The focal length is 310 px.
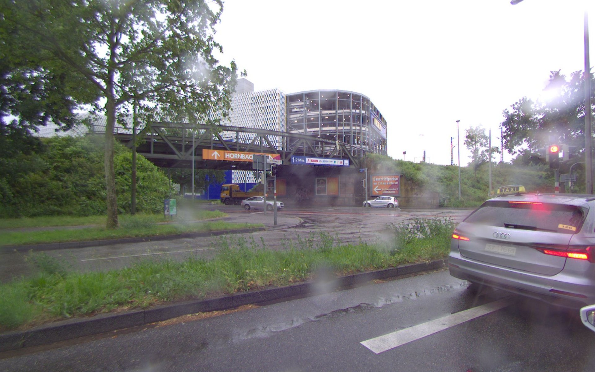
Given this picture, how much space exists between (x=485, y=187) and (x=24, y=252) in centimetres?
4758

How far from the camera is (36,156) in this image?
1994 cm

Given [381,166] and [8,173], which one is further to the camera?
[381,166]

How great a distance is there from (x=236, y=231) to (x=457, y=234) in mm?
9889

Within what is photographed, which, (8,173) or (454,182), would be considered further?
(454,182)

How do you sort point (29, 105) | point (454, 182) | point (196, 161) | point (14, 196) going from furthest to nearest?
point (454, 182)
point (196, 161)
point (14, 196)
point (29, 105)

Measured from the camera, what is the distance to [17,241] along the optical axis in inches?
353

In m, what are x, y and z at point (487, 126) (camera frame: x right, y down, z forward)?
(24.80, -7.82, 40.37)

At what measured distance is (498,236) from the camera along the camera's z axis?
3814mm

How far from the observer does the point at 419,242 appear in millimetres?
6398

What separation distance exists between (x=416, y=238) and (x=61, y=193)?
22.3 meters

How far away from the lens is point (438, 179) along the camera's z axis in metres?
40.6

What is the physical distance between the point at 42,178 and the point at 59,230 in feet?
42.6

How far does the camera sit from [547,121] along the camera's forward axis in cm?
5567

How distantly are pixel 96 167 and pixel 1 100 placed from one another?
25.9 feet

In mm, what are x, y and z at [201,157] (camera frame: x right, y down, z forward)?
(-10408, -3153, 32301)

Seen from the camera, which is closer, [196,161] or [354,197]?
[196,161]

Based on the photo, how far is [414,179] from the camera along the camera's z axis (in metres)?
39.3

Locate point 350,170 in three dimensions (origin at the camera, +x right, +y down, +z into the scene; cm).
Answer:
(728, -241, 4421)

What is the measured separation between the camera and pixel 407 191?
130 ft

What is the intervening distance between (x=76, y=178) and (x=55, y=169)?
2038 millimetres

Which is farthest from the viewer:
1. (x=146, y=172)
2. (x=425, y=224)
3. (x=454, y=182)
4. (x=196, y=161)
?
(x=454, y=182)

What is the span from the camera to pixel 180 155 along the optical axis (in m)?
31.2
